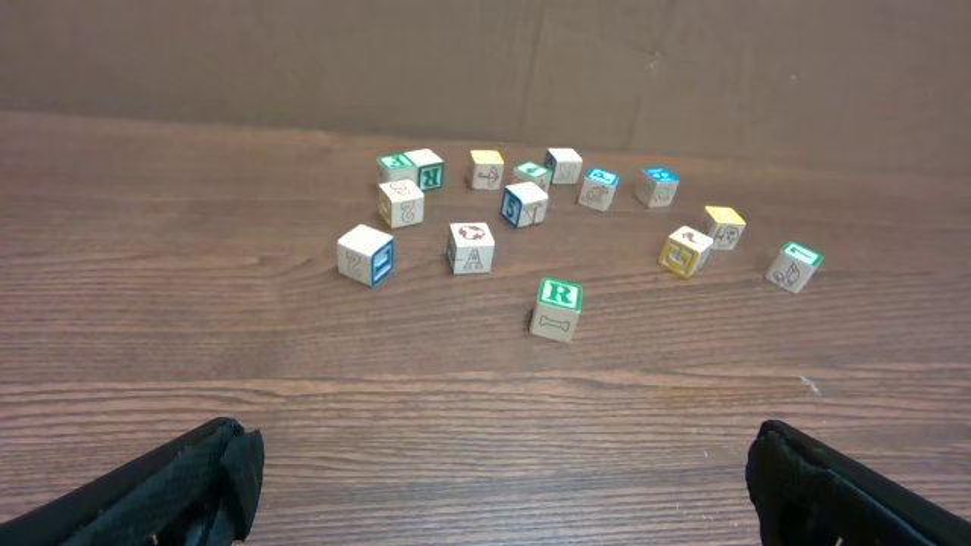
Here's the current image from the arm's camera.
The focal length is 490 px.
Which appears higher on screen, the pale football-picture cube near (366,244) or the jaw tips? the pale football-picture cube near (366,244)
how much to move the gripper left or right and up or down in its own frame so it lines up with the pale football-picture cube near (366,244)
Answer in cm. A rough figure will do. 9 cm left, 7 cm down
